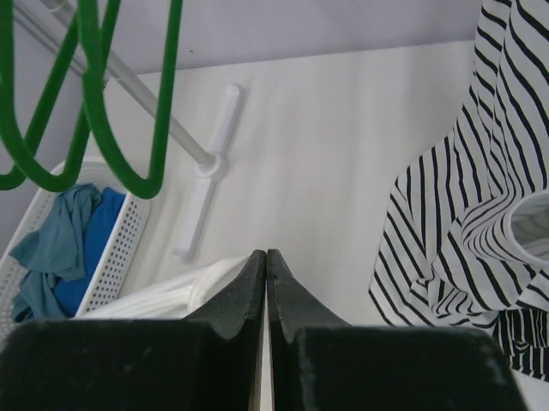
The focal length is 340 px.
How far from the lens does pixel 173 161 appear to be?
2.257 feet

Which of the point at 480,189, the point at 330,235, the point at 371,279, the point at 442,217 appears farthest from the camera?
the point at 330,235

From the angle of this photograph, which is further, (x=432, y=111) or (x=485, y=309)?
(x=432, y=111)

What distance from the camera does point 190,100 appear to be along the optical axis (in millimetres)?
744

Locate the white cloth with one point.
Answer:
(162, 295)

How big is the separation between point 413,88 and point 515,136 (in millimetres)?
298

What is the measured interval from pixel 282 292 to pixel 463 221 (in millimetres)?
317

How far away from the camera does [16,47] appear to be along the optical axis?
0.739 meters

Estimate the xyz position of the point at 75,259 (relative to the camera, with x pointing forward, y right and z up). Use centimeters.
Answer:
(59.7, -35.7, -9.1)

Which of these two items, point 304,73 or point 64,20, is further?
point 304,73

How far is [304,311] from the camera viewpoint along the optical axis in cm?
8.0

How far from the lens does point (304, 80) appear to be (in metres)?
0.658

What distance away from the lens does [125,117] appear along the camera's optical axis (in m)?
0.798

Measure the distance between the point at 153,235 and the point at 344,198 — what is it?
35.7cm

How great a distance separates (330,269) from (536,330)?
0.807ft

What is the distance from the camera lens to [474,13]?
539 mm

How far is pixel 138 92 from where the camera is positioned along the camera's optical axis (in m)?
0.439

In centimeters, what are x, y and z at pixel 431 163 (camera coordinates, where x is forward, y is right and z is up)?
(48.3, 22.8, 6.4)
